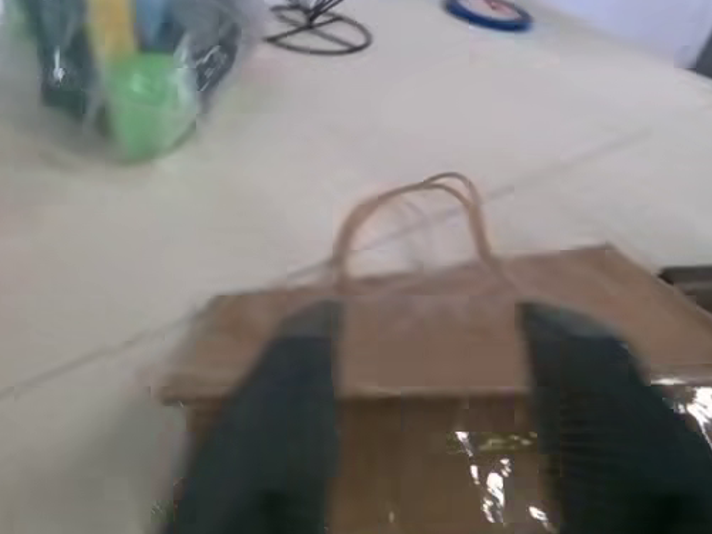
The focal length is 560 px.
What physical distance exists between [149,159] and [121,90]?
42 mm

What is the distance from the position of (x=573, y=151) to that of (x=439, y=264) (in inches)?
8.09

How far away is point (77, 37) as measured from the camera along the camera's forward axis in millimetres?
312

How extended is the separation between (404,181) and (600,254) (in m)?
0.138

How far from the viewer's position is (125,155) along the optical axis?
340 mm

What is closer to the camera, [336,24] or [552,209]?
[552,209]

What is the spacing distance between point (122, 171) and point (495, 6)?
585 mm

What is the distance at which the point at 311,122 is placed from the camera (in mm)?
407

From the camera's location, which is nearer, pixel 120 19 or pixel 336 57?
pixel 120 19

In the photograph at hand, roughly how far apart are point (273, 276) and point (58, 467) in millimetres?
125

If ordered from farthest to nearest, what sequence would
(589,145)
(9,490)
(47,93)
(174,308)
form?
1. (589,145)
2. (47,93)
3. (174,308)
4. (9,490)

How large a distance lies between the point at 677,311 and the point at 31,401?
251 millimetres

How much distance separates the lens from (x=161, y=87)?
34.2 centimetres

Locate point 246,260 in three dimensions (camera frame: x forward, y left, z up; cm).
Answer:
(28.6, 5.5, 0.3)

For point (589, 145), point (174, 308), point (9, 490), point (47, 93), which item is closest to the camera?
point (9, 490)

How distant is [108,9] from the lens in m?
0.310

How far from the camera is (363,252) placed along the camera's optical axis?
11.95 inches

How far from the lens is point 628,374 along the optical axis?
7.8 cm

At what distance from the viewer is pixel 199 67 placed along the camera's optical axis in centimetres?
36.5

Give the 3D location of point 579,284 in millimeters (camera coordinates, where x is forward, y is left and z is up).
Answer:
(248, -100, -8)

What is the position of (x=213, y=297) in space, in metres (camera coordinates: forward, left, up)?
(0.263, 0.066, -0.014)

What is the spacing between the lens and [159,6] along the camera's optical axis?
34.2 centimetres

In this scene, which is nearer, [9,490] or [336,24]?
[9,490]
